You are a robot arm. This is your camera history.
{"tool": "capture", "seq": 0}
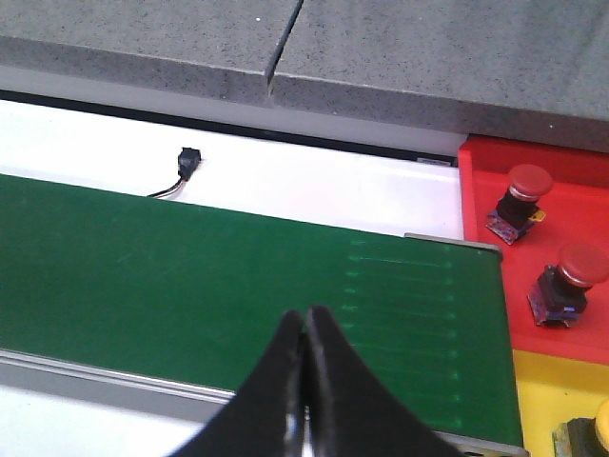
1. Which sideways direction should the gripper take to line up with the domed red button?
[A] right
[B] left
A
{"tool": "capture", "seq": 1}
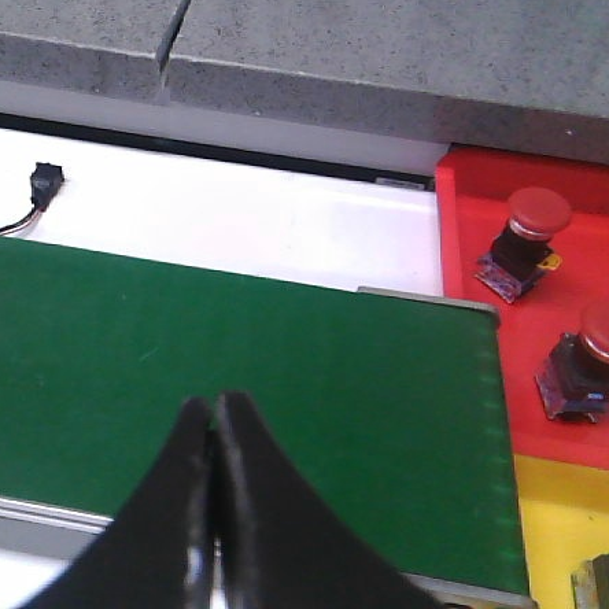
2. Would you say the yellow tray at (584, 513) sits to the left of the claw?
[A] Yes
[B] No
B
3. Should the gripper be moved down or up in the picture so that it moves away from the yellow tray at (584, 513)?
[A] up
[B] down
A
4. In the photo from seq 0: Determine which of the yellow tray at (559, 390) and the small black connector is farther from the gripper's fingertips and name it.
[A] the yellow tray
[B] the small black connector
B
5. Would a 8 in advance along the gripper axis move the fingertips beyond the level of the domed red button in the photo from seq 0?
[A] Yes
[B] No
B
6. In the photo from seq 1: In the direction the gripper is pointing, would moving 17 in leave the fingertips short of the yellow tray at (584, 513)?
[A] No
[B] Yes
A
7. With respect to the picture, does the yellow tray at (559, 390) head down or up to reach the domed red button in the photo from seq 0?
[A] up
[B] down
A
